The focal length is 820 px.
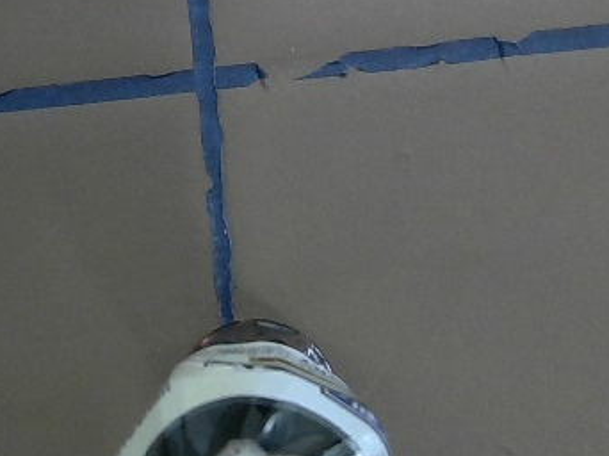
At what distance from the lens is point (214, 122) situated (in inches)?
13.78

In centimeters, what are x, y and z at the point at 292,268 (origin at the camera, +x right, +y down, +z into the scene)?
(-0.5, 1.7, 34.8)

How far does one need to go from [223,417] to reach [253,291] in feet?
0.58

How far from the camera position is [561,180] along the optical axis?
355 millimetres

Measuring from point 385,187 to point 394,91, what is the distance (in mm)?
41

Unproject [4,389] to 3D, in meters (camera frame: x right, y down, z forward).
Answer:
(-0.126, 0.068, 0.340)

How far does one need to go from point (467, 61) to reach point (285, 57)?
7.7 cm

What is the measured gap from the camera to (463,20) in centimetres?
35.7

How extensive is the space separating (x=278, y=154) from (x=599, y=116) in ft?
0.44

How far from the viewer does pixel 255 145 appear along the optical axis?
350 millimetres

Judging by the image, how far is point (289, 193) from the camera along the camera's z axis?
0.35 metres

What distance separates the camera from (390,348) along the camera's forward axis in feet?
1.14

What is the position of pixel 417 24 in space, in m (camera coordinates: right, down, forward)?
(0.048, -0.088, 0.356)

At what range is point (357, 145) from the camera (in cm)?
35.2

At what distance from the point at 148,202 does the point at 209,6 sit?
0.09 metres

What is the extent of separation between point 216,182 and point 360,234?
0.06 metres

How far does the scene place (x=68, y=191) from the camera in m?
0.34

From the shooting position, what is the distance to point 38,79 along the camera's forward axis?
348 mm
